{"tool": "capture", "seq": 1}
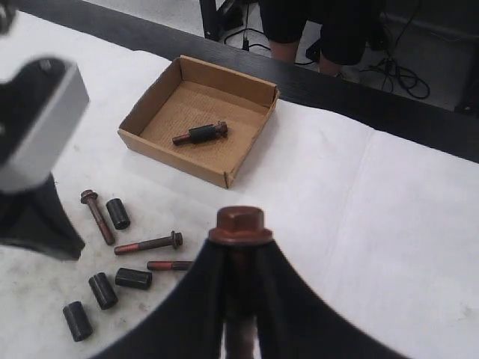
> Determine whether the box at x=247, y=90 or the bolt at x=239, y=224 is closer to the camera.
bolt
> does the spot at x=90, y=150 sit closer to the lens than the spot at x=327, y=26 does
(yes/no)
yes
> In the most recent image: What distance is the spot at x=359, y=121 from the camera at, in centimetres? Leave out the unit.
50.5
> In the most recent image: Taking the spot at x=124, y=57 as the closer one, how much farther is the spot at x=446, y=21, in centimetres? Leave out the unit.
105.3
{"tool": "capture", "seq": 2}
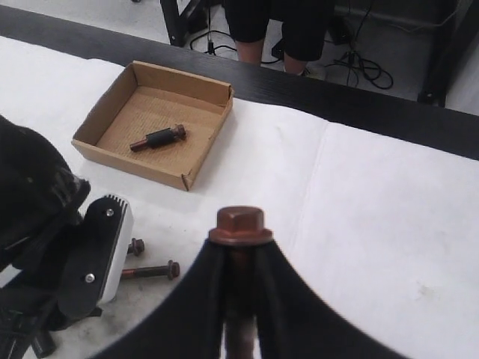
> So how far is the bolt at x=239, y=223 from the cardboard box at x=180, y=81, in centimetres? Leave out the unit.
44.0
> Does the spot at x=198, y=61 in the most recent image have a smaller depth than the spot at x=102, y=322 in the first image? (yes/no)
no
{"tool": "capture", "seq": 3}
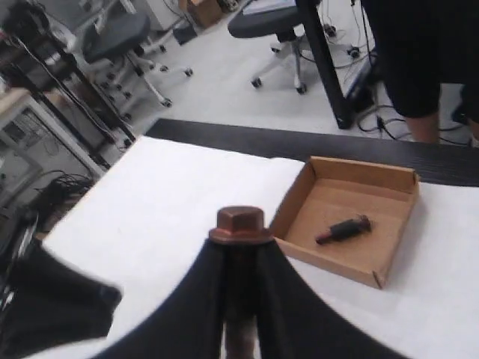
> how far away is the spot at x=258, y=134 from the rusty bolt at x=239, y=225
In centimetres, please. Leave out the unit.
63.2
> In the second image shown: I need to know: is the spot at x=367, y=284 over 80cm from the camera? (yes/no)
no
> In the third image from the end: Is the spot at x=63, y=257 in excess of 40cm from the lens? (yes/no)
no
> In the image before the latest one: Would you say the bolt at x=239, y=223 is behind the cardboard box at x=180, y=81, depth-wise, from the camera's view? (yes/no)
no
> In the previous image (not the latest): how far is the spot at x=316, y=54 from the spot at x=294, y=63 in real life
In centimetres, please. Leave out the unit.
10.1
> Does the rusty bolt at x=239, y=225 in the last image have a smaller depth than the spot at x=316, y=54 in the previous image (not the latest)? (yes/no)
yes
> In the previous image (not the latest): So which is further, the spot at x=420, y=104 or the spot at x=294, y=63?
spot at x=294, y=63
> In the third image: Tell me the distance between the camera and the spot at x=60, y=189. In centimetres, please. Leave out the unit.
200.3
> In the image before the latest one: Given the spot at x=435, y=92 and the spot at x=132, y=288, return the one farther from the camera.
spot at x=435, y=92
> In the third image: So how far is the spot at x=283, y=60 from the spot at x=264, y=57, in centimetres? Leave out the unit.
30.0
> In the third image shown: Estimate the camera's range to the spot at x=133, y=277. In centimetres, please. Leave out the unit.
60.8
